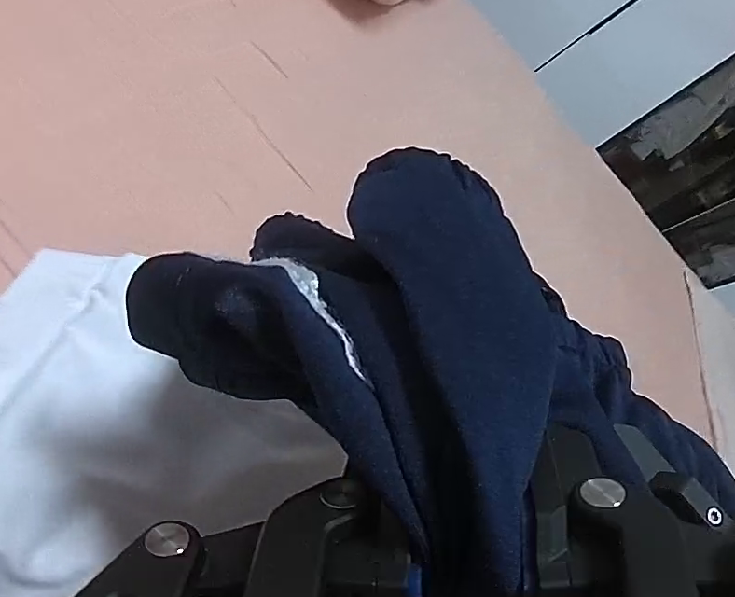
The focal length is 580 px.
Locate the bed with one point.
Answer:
[10, 42]

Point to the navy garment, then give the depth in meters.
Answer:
(439, 340), 0.093 meters

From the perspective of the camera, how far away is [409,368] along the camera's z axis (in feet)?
0.310

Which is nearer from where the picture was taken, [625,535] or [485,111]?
[625,535]

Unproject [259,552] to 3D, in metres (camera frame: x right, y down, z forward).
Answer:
(-0.016, 0.036, 0.075)

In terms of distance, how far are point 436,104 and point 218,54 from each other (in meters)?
0.373

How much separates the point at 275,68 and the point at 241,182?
169mm

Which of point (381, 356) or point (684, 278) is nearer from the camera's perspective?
point (381, 356)

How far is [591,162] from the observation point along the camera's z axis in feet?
3.954

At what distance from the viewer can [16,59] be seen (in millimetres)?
333

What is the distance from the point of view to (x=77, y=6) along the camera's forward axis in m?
0.389

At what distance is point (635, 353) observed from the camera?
86.9 centimetres

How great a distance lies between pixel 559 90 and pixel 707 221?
38.00 inches

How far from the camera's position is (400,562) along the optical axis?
7.8cm

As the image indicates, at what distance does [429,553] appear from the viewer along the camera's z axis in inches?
3.26

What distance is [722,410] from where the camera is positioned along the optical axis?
1.027 m

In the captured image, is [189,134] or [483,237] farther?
[189,134]

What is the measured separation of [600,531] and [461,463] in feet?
0.079

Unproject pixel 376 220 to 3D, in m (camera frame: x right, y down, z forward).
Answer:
(0.002, -0.014, 0.103)
